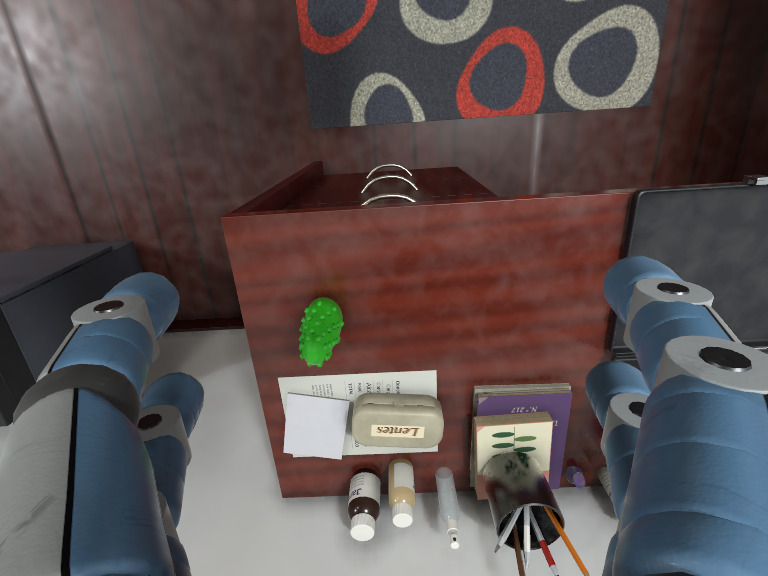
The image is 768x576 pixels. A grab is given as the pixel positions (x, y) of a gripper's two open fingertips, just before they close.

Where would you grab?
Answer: [[293, 330], [341, 345]]

